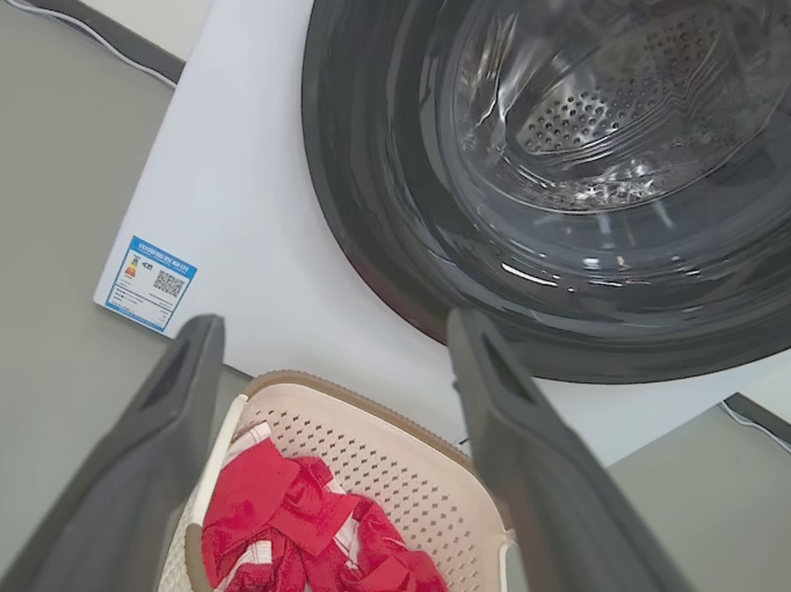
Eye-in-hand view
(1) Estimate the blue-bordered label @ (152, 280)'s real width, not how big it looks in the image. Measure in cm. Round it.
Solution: About 6 centimetres, judging by the image.
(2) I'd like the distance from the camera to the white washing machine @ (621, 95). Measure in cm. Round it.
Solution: Approximately 41 centimetres.
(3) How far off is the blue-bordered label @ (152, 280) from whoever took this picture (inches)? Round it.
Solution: It's roughly 21 inches from the lens.
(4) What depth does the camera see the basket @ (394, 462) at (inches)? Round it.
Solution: About 22 inches from the camera.
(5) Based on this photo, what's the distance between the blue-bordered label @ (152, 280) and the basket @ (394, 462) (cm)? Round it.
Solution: About 29 centimetres apart.
